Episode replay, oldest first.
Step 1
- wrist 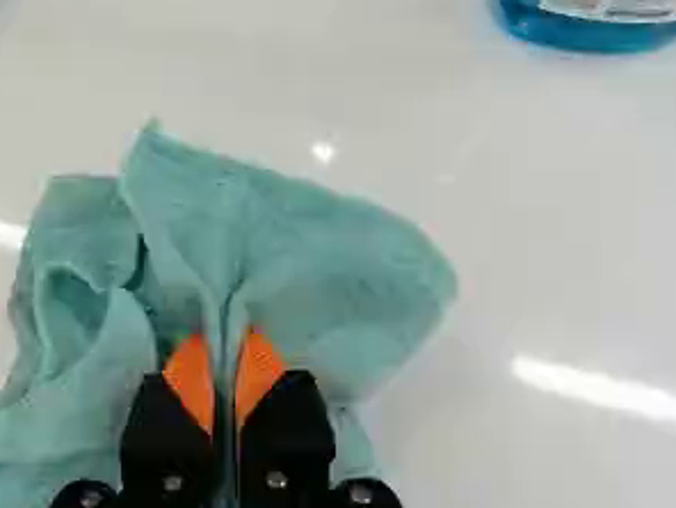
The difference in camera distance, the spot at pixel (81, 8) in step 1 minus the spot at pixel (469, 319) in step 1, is 6.2 cm.
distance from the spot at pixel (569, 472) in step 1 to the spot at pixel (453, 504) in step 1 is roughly 4.6 cm
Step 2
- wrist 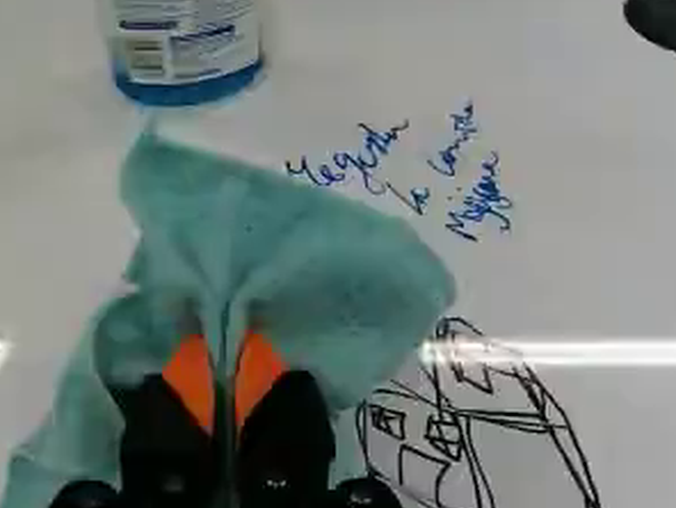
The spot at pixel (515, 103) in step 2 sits 42.0 cm from the camera.
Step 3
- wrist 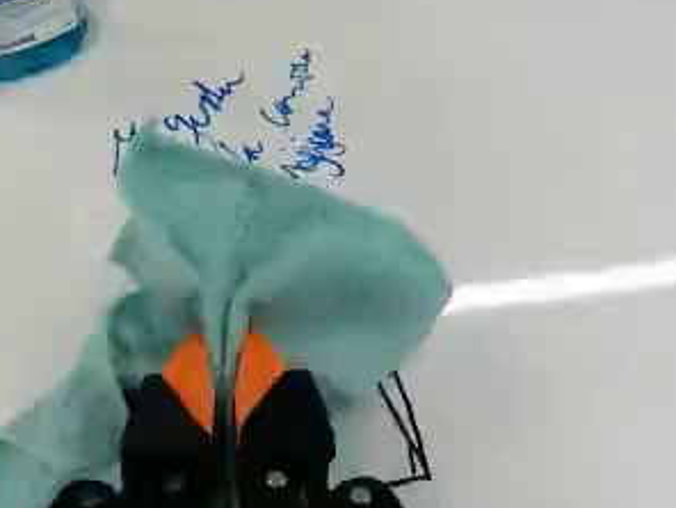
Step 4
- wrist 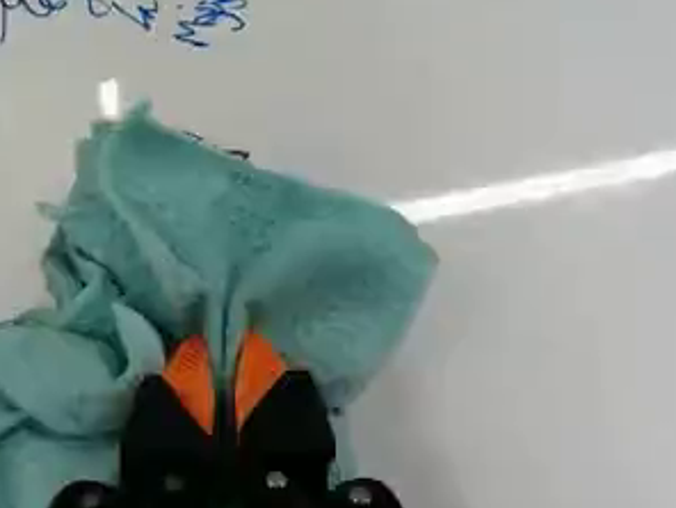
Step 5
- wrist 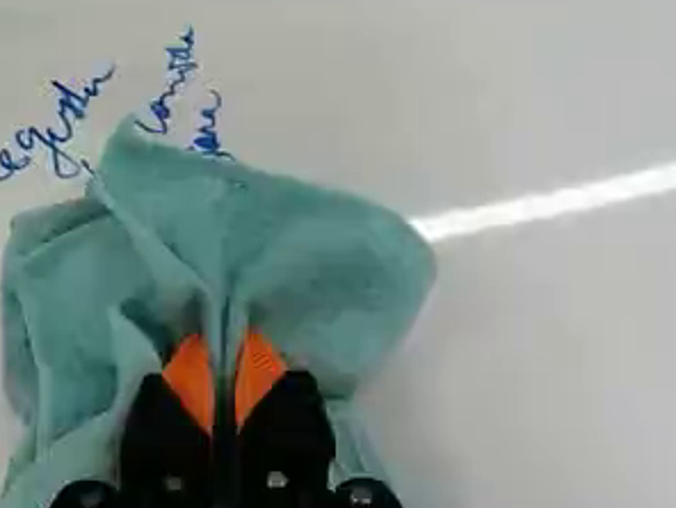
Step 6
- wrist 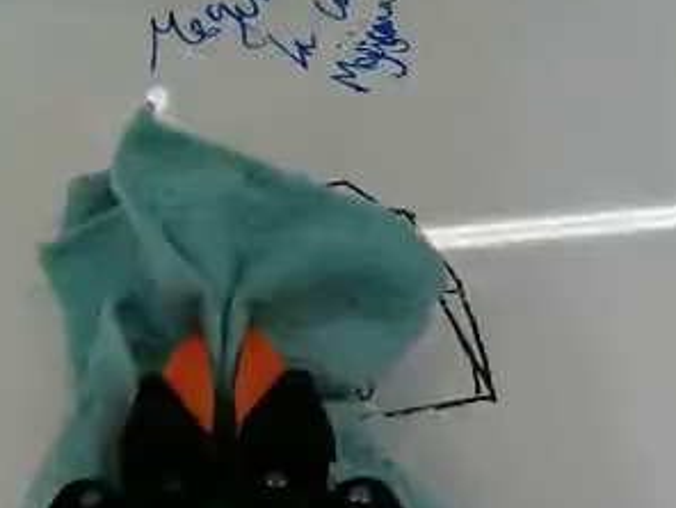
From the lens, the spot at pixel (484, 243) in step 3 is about 30.8 cm away.
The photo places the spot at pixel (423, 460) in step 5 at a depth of 21.6 cm.
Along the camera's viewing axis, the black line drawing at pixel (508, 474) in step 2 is 27.1 cm out.
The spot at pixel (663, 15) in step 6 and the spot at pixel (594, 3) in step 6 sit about 3.5 cm from each other.
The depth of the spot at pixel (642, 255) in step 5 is 27.0 cm.
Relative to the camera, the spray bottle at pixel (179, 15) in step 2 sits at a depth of 32.5 cm.
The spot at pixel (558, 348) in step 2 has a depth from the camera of 31.3 cm.
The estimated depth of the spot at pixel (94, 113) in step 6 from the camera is 25.9 cm.
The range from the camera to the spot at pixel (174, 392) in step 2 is 13.8 cm.
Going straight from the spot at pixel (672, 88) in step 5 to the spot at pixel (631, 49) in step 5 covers 2.9 cm.
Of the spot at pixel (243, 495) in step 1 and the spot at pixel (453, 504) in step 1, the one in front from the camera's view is the spot at pixel (243, 495) in step 1.
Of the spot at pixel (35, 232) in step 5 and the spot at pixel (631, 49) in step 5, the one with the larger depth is the spot at pixel (631, 49) in step 5.
